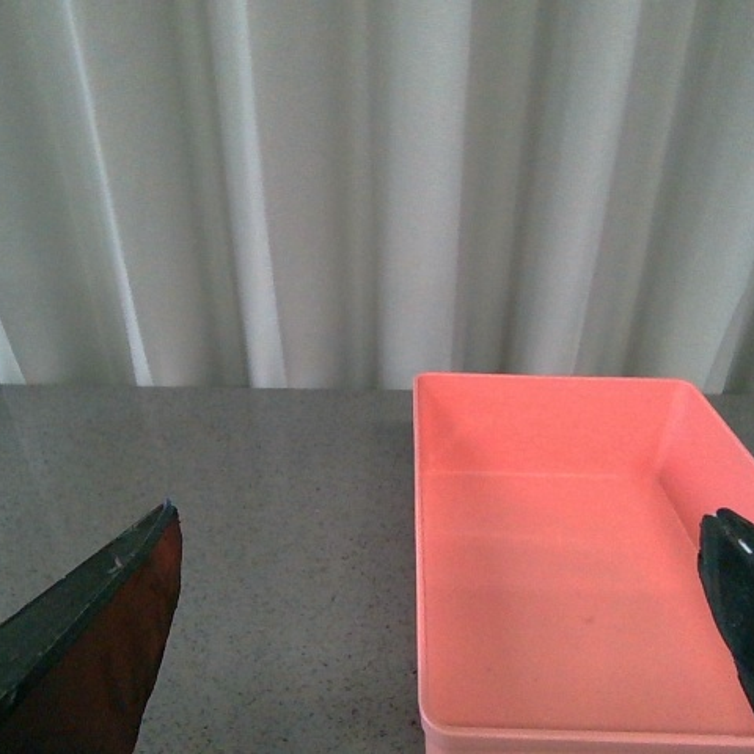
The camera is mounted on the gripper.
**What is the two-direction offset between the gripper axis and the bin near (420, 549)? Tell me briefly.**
Shift 1.6 centimeters to the right and 19.8 centimeters down.

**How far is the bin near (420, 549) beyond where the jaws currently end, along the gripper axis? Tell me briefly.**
19.4 centimeters from the fingertips.

